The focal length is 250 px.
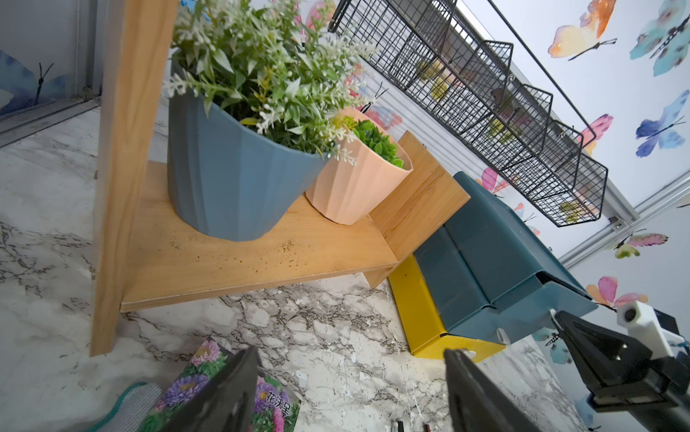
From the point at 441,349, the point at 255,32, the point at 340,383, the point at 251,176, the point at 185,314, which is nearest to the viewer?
the point at 255,32

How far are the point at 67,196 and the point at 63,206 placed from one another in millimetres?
15

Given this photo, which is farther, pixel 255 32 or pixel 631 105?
pixel 631 105

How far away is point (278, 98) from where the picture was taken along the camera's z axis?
156 millimetres

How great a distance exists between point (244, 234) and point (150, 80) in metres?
0.162

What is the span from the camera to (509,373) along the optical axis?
1.683ft

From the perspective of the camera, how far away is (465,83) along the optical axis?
0.309 m

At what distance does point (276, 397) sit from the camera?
23.4 cm

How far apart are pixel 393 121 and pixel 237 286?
44.5cm

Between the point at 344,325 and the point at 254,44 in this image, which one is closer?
the point at 254,44

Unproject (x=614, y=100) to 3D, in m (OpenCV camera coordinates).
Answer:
(0.560, -0.224, 0.509)

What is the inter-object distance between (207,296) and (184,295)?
19mm

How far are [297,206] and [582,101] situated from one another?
615mm

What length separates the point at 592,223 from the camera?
70.0 centimetres

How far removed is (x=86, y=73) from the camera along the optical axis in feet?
1.384

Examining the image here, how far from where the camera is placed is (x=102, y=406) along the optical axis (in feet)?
0.597

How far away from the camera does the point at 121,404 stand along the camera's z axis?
0.179 m

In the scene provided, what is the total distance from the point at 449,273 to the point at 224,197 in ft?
1.050

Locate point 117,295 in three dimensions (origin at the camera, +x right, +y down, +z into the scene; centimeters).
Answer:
(-14.7, 4.9, 16.2)

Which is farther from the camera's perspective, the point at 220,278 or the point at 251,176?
the point at 220,278

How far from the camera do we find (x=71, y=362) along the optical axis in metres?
0.188

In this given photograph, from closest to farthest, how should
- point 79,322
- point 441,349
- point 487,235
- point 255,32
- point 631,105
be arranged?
point 255,32
point 79,322
point 487,235
point 441,349
point 631,105

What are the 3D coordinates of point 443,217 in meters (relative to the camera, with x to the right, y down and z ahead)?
(0.145, 0.002, 0.361)
